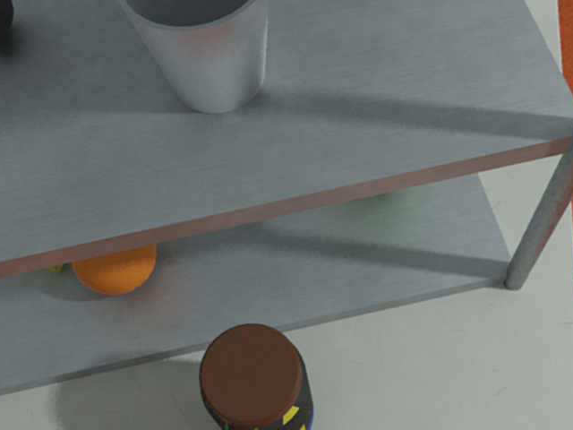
viewer distance to point (471, 78) = 16.2 inches
the jar at (255, 381) depth = 17.1 inches
point-to-point distance point (440, 314)–the jar at (255, 381) = 7.8 inches
